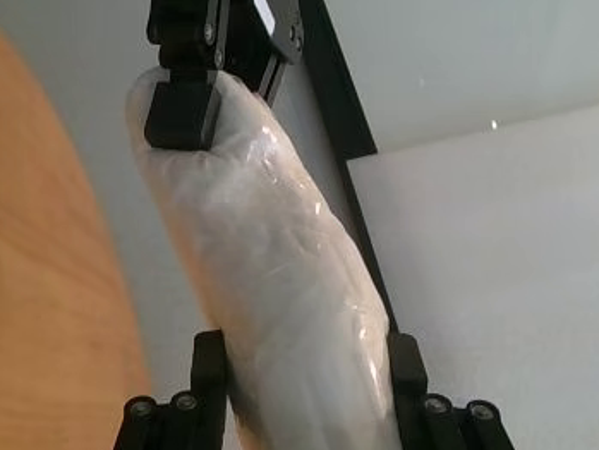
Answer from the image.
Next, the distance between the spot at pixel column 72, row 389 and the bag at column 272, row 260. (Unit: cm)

I'd say 32.7 cm.

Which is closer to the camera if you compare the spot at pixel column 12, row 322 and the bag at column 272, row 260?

Pretty sure it's the bag at column 272, row 260.

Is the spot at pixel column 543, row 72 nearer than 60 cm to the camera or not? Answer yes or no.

no

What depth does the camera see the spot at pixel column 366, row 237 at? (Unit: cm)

Somewhere near 75.0 cm.

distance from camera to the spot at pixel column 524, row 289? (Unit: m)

Close to 0.709 m.

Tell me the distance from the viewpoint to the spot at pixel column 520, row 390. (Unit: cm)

About 65.8 cm.

